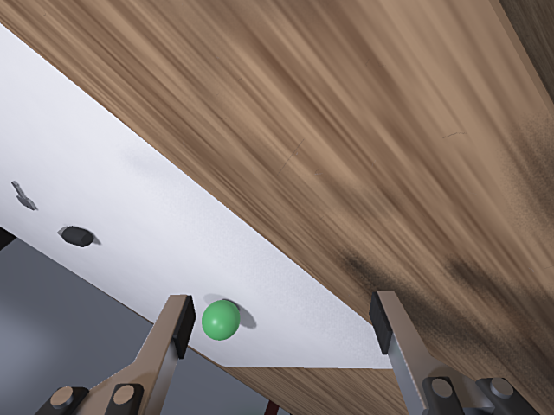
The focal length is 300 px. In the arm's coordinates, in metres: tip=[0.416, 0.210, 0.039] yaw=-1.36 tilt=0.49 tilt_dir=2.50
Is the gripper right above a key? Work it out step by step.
Key: at (22, 197)
Spot straight below the gripper: (337, 171)
Offset right in the picture ≈ -0.358 m
Offset up in the picture ≈ -0.141 m
Picture right, in the arm's axes = (cos(yaw), sin(yaw)) = (cos(-1.36), sin(-1.36)) = (0.209, -0.978)
Picture up, in the arm's axes = (-sin(yaw), cos(yaw)) = (0.978, 0.209)
Move = offset right × picture right + offset up × picture up = -0.358 × (0.209, -0.978) + (-0.141) × (0.978, 0.209) = (-0.213, 0.321) m
New position = tip + move = (0.416, 0.210) + (-0.213, 0.321) = (0.203, 0.531) m
Length of the move = √((-0.213)² + 0.321²) = 0.385 m
Lined up (within 0.02 m)? 0.385 ≥ 0.02, so no
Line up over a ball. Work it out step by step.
Ball: at (221, 320)
Spot straight below the gripper: (337, 171)
Offset right in the picture ≈ -0.093 m
Offset up in the picture ≈ -0.208 m
Picture right, in the arm's axes = (cos(yaw), sin(yaw)) = (cos(-1.36), sin(-1.36)) = (0.209, -0.978)
Picture up, in the arm's axes = (-sin(yaw), cos(yaw)) = (0.978, 0.209)
Move = offset right × picture right + offset up × picture up = -0.093 × (0.209, -0.978) + (-0.208) × (0.978, 0.209) = (-0.223, 0.047) m
New position = tip + move = (0.416, 0.210) + (-0.223, 0.047) = (0.193, 0.257) m
Length of the move = √((-0.223)² + 0.047²) = 0.228 m
Already lined up (within 0.02 m)? 0.228 ≥ 0.02, so no
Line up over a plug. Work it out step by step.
Plug: at (76, 236)
Spot straight below the gripper: (337, 171)
Offset right in the picture ≈ -0.281 m
Offset up in the picture ≈ -0.167 m
Picture right, in the arm's axes = (cos(yaw), sin(yaw)) = (cos(-1.36), sin(-1.36)) = (0.209, -0.978)
Picture up, in the arm's axes = (-sin(yaw), cos(yaw)) = (0.978, 0.209)
Move = offset right × picture right + offset up × picture up = -0.281 × (0.209, -0.978) + (-0.167) × (0.978, 0.209) = (-0.222, 0.240) m
New position = tip + move = (0.416, 0.210) + (-0.222, 0.240) = (0.194, 0.450) m
Length of the move = √((-0.222)² + 0.240²) = 0.327 m
Already lined up (within 0.02 m)? 0.327 ≥ 0.02, so no
